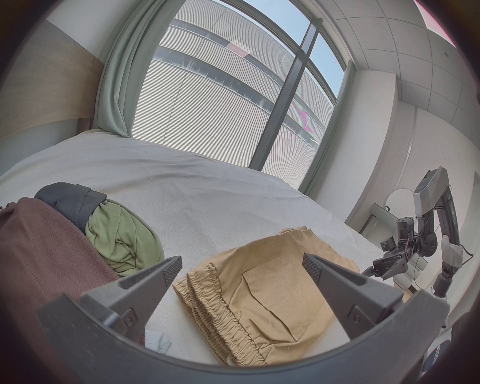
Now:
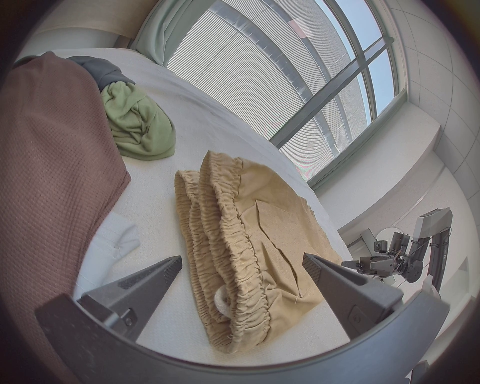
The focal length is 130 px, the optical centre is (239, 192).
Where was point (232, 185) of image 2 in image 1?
[214, 288]
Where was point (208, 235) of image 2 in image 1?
[209, 329]
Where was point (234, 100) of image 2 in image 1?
[203, 144]
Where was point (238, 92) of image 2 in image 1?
[204, 135]
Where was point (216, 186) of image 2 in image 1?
[202, 300]
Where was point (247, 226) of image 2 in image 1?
[235, 312]
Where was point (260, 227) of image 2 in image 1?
[252, 295]
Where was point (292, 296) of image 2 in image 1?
[286, 344]
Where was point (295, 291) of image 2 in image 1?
[288, 340]
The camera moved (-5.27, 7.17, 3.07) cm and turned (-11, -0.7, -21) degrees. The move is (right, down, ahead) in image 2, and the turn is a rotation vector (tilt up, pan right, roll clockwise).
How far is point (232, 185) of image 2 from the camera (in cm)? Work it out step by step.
Match in image 1: (214, 288)
Lens distortion: too large to triangulate
Depth by eye: about 11.0 cm
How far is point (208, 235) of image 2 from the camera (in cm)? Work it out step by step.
Match in image 1: (209, 329)
Lens distortion: too large to triangulate
Depth by eye: about 8.6 cm
